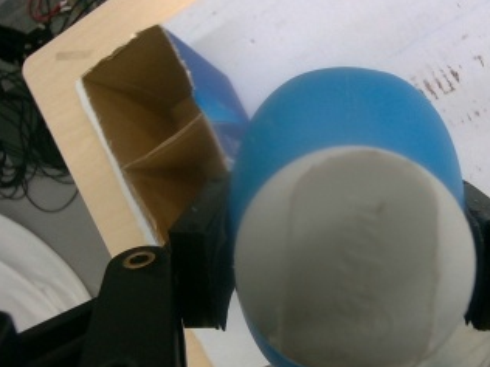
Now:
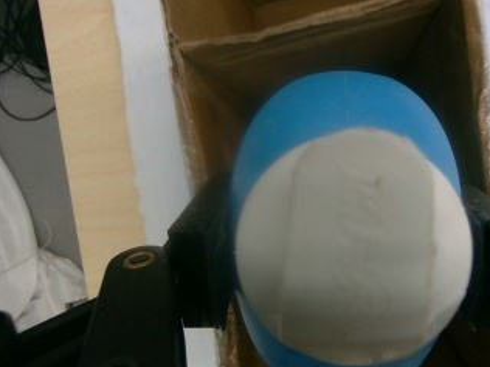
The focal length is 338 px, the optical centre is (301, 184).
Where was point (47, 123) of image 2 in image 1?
[73, 207]
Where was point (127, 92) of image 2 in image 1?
[119, 175]
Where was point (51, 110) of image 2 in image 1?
[75, 194]
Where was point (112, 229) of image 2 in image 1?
hidden
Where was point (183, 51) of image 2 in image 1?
[125, 168]
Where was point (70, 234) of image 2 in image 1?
hidden
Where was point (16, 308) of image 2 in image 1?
hidden
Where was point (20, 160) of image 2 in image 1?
[63, 243]
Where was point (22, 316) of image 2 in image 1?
hidden
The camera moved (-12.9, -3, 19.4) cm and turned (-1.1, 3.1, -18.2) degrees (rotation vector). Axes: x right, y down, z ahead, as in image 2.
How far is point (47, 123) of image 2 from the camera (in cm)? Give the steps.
Match in image 1: (73, 207)
Lens distortion: small
Corrected for the turn = (73, 207) rotated by (1.1, -3.1, 18.2) degrees = (51, 123)
Parallax in x = 51 - 47 = 4 px, too small to triangulate
Depth by eye: about 106.2 cm
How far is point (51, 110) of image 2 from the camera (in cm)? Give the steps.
Match in image 1: (75, 194)
Lens distortion: small
Corrected for the turn = (75, 194) rotated by (1.1, -3.1, 18.2) degrees = (57, 111)
Parallax in x = 57 - 51 = 6 px, too small to triangulate
Depth by eye: about 105.7 cm
